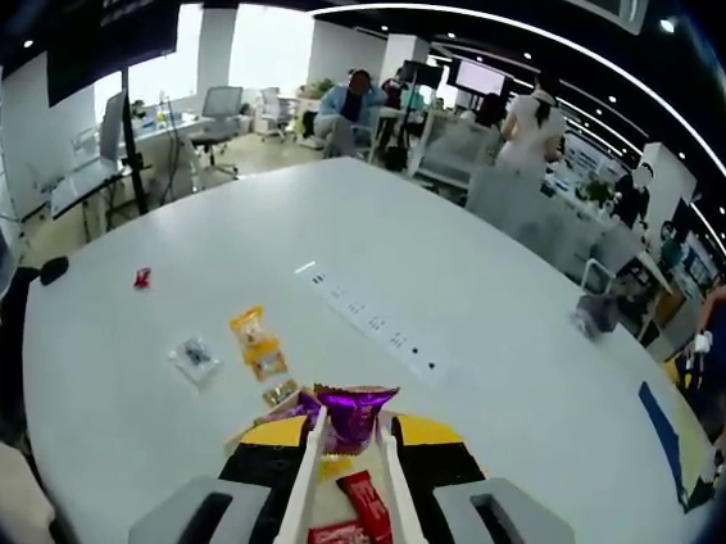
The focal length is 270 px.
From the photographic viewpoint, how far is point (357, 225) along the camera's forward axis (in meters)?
0.622

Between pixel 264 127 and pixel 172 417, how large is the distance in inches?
184.53

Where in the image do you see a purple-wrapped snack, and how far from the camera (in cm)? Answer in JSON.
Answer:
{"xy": [355, 417], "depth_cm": 11.3}

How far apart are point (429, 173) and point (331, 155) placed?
82.9 centimetres

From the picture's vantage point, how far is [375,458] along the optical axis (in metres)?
0.246

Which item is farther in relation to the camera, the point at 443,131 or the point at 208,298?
the point at 443,131

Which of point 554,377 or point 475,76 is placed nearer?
point 554,377

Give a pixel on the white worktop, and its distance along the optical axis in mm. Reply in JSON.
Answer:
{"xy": [475, 295], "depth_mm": 507}

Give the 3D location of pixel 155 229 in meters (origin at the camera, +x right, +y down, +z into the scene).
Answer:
(-0.478, -0.110, 0.493)

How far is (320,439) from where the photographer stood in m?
0.086

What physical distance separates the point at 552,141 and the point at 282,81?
15.492 feet

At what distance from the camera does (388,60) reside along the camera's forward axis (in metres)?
4.848

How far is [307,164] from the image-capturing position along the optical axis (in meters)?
0.899

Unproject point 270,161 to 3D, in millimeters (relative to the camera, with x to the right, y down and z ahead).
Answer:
(-1131, -1394, 3035)

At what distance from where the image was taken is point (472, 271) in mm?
570

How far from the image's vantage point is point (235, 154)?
312.3cm

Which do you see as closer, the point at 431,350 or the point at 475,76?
the point at 431,350

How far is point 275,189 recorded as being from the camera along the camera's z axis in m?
0.707

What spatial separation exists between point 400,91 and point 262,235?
13.293ft
